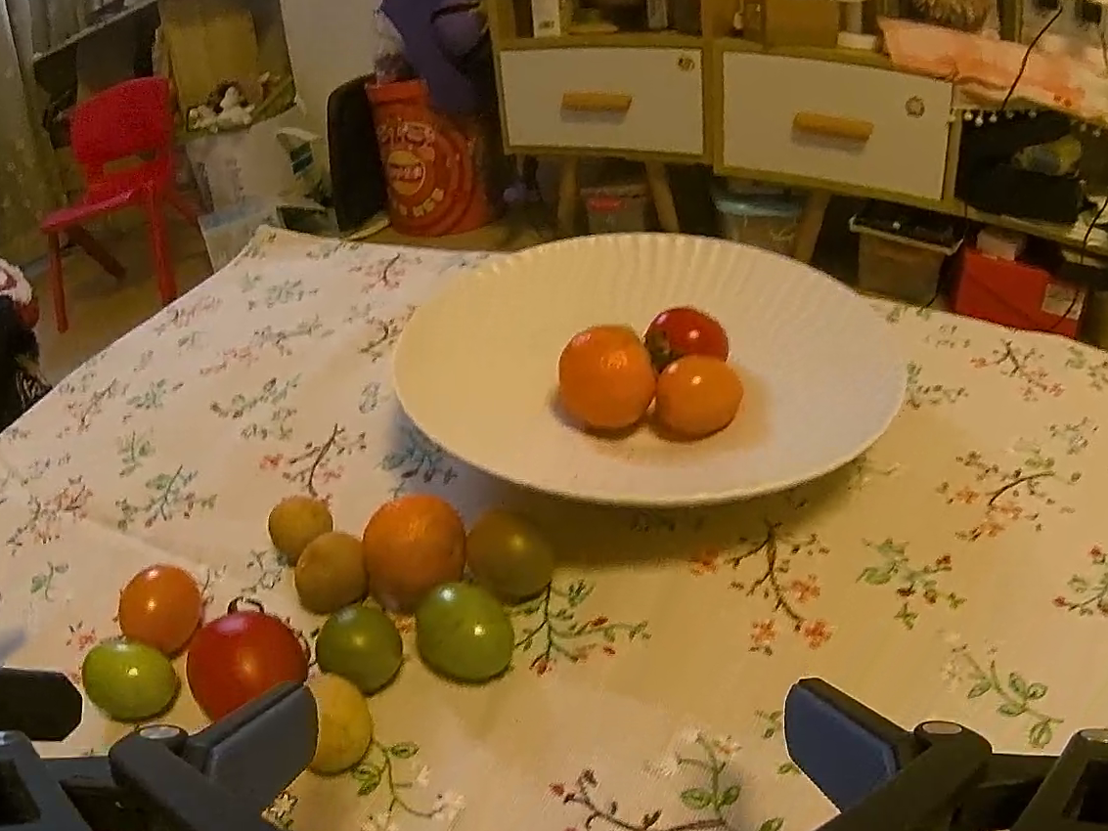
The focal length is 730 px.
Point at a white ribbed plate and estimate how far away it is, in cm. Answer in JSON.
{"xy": [819, 362], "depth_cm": 29.1}
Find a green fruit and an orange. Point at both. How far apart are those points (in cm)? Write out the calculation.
Green fruit: at (358, 639), depth ≈ 21.0 cm
Orange: at (602, 371), depth ≈ 27.3 cm
Difference in the image plane ≈ 12.0 cm
Depth difference = 27.3 - 21.0 = 6.3 cm
Distance = √(difference in the image plane² + depth difference²) = √(12.0² + 6.3²) = 13.6 cm
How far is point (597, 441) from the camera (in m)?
0.288
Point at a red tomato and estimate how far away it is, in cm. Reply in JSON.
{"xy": [243, 653], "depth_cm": 19.7}
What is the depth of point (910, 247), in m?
1.004
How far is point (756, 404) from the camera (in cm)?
29.3
